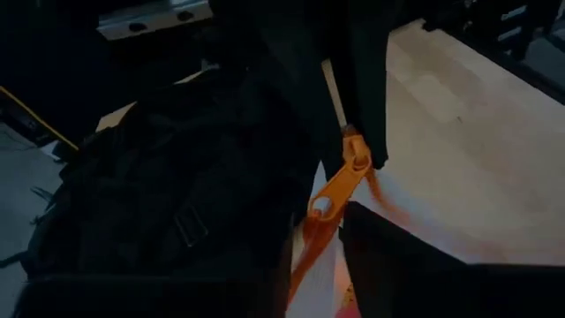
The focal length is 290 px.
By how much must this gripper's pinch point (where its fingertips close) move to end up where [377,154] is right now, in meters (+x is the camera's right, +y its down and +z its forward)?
(0.024, -0.022, -0.004)

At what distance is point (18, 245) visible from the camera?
6.553 feet

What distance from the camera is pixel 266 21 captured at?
0.102 m

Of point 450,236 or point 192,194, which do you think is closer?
point 450,236

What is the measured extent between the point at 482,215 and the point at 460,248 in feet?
0.140

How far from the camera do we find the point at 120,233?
341 mm

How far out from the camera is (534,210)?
0.878 feet

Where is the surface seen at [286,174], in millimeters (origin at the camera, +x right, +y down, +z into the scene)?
(2, 16, 344)

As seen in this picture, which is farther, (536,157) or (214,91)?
(214,91)

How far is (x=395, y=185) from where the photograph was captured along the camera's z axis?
331 millimetres

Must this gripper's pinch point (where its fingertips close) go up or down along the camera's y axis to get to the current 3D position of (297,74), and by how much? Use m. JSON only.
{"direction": "up", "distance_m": 0.051}

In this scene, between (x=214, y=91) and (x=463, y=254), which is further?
(x=214, y=91)

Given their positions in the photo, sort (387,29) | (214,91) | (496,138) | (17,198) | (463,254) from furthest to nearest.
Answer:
(17,198)
(214,91)
(496,138)
(463,254)
(387,29)

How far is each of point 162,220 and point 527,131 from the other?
43.7 centimetres

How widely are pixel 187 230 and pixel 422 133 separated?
31.5cm

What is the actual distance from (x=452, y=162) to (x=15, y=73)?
1.537m

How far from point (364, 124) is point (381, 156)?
1.4 cm

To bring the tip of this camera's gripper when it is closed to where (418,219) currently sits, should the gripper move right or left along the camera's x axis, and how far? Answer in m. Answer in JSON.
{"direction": "right", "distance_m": 0.129}

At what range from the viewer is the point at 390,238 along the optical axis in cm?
7.0

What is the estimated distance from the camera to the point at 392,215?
31.0cm

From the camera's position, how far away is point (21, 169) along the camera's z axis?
8.897 ft

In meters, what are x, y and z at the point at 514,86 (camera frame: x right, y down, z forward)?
(0.299, -0.098, 0.367)

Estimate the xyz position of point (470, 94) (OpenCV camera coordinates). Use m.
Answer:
(0.250, -0.089, 0.381)

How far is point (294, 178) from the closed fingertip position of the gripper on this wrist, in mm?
233

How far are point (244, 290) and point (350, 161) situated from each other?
7.5 cm

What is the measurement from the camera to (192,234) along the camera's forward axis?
0.329 meters

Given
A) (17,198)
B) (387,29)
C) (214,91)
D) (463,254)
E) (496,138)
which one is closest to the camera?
(387,29)
